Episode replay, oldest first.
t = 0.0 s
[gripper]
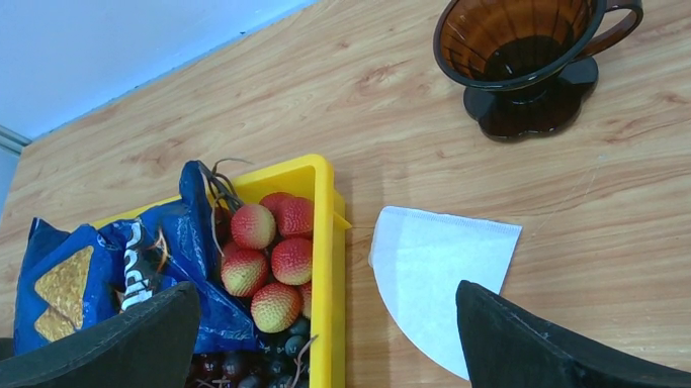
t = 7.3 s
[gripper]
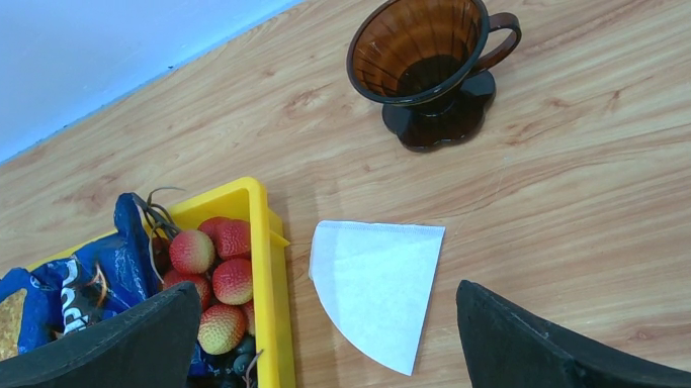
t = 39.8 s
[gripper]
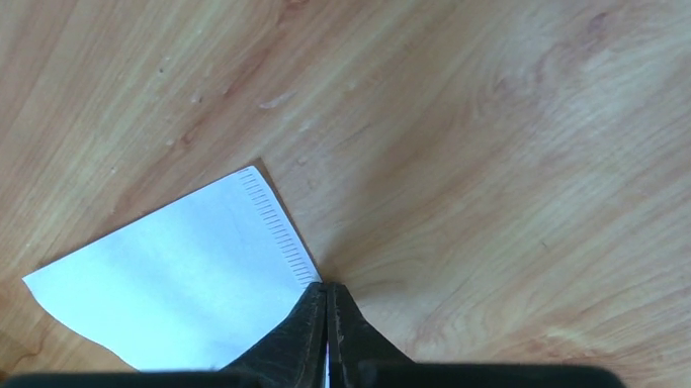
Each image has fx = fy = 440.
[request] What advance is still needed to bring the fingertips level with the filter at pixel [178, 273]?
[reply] 0.5 in
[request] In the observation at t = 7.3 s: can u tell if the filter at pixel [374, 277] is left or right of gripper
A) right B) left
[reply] A) right
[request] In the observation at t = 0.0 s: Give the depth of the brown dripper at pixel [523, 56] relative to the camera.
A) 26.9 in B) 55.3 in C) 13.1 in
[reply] C) 13.1 in
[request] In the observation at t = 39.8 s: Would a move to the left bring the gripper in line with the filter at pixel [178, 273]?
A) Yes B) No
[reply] A) Yes
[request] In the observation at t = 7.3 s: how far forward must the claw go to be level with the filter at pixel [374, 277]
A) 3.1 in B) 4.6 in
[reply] B) 4.6 in
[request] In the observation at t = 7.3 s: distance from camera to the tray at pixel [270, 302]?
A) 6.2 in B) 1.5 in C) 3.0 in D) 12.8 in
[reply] D) 12.8 in
